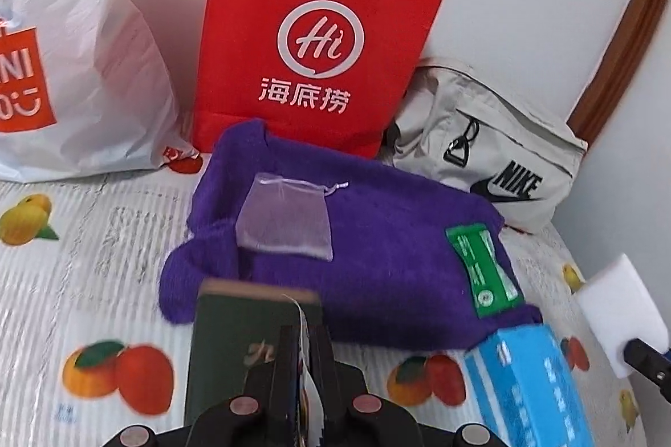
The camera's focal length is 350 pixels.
[request] To bring the green packet near [484, 270] horizontally closer to the sheer pouch, is moving it leftward in the image the wrong way?
[reply] No
[request] If the image were rotated 180 degrees, which side would the dark green box near [232, 353] be on, right or left?
[reply] Right
